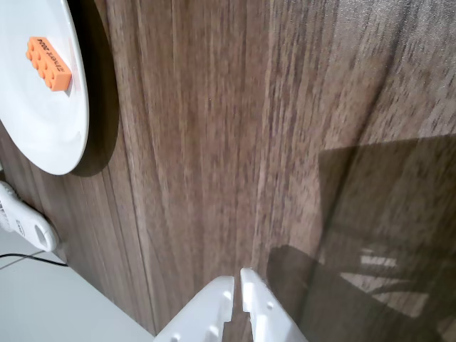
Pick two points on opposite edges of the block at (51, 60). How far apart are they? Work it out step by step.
True size ≈ 1.9 cm
Endpoints: (38, 71), (59, 55)
Size in pixels = √((59 - 38)² + (71 - 55)²) = 26 px
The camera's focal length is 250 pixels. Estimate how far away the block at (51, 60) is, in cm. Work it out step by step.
Distance = focal length × true size / size in pixels = 250 × 1.9 / 26 = 18.3 cm
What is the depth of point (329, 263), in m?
0.120
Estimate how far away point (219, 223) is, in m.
0.155
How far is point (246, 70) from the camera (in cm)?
11.0
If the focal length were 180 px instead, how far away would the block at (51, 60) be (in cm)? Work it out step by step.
Distance = focal length × true size / size in pixels = 180 × 1.9 / 26 = 13.2 cm
